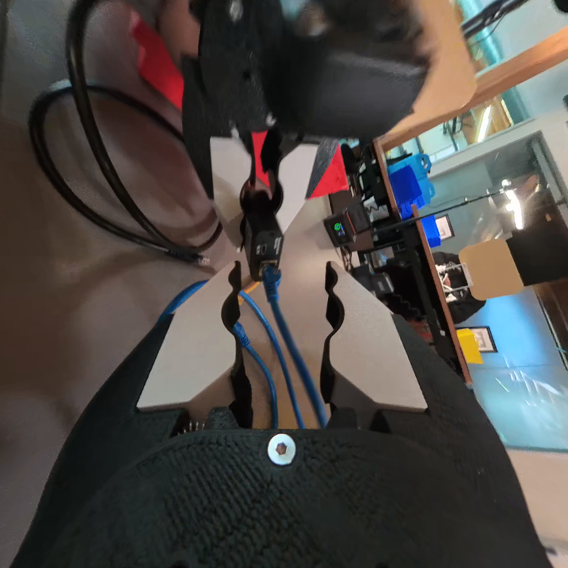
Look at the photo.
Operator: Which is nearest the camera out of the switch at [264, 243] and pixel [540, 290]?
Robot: the switch at [264, 243]
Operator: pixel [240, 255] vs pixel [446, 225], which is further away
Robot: pixel [446, 225]
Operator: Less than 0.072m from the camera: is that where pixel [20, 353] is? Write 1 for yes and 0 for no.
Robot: 0
